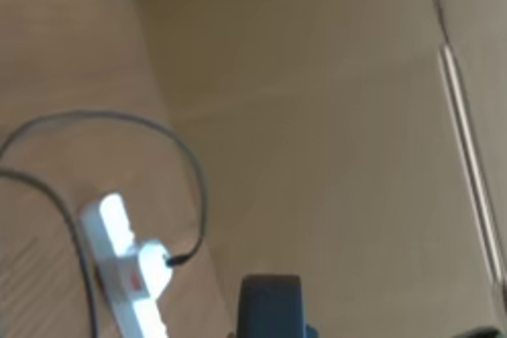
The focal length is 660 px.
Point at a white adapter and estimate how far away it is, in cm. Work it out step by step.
Location: (133, 261)
Edges: (112, 305), (166, 286)
Span in the image = √((166 - 112)² + (305 - 286)²) = 57 px
True span ≈ 5.9 cm
Depth = focal length · true span / span in the image = 660 · 5.9 / 57 = 68.3 cm
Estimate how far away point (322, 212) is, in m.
1.048
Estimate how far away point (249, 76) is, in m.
1.021
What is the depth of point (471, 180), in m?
1.020
